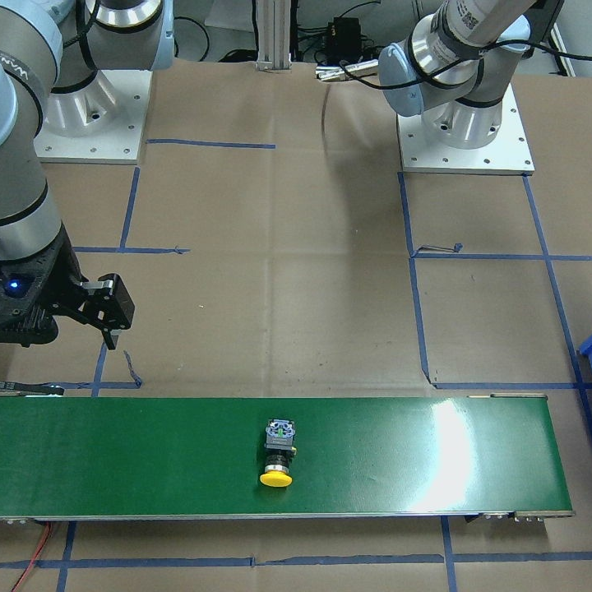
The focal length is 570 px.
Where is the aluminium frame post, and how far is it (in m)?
(273, 16), 1.089 m
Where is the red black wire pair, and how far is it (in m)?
(48, 528), 0.736 m
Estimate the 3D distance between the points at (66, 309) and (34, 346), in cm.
37.1
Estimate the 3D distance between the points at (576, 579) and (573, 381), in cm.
27.9
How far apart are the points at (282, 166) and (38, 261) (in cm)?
64.9
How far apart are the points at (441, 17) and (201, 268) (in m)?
0.52
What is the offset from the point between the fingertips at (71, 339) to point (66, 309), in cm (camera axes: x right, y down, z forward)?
2.7, -3.5, -7.5
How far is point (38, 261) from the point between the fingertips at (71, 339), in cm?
16.3
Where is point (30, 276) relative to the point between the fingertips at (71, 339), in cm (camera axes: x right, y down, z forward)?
3.0, -6.3, -15.2
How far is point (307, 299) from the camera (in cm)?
93.3
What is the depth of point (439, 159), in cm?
108.5
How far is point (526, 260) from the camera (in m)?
0.99
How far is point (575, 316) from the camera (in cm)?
94.2
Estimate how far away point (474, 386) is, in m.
0.87
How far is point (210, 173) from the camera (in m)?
1.05
